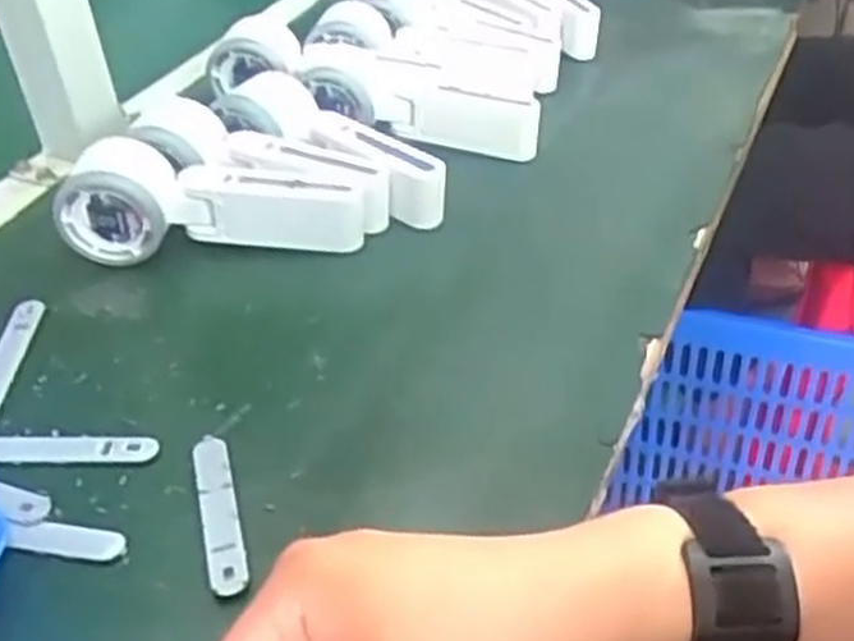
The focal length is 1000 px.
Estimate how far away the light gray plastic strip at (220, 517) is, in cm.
43.6
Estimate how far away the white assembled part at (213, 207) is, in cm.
58.2
